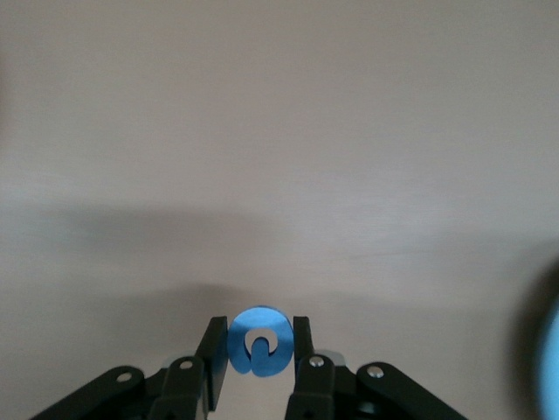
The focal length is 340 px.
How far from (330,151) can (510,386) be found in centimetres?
21.3

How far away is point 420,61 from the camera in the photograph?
0.822ft

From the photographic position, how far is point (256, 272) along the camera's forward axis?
0.233 meters

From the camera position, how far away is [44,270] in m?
0.222

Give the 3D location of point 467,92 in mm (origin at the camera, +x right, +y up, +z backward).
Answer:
(140, 90, -252)

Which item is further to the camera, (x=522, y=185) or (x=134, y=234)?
(x=522, y=185)

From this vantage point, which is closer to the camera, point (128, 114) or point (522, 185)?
point (128, 114)

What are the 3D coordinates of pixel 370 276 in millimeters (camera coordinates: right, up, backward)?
(63, -46, -239)

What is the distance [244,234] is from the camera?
23.3 cm

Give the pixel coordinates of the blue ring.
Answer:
(258, 341)

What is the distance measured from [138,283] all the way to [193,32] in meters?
0.179

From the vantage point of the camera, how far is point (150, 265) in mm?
227

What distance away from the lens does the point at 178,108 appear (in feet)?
0.769

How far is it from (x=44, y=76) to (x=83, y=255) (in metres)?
0.125

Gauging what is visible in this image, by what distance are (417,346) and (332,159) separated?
0.480 feet

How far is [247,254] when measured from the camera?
233 millimetres

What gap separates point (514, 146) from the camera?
25.3cm
